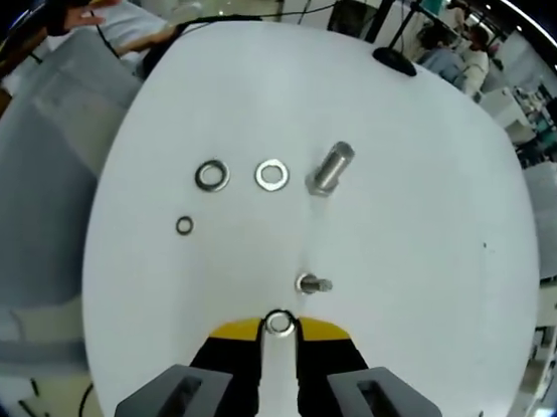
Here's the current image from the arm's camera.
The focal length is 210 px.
Of the two, the large bolt at pixel (331,167) and the spot at pixel (258,183), the one nearest the camera is the large bolt at pixel (331,167).
Looking through the camera, the spot at pixel (289,81) is about 26.7 centimeters away.
The spot at pixel (305,236) is at a depth of 20.0 centimeters.
The spot at pixel (262,144) has a depth from the camera of 22.6 centimeters.
